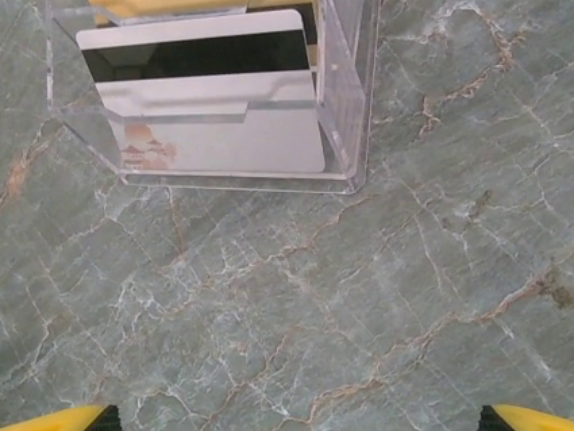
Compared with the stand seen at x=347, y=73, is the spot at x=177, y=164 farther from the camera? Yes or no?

Yes

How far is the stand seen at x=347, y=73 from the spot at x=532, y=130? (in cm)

6.3

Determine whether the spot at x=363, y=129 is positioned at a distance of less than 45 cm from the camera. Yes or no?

Yes

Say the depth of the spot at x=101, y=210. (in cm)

23.2

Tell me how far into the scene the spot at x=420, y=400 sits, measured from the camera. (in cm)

17.3

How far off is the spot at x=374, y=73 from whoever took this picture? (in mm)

192

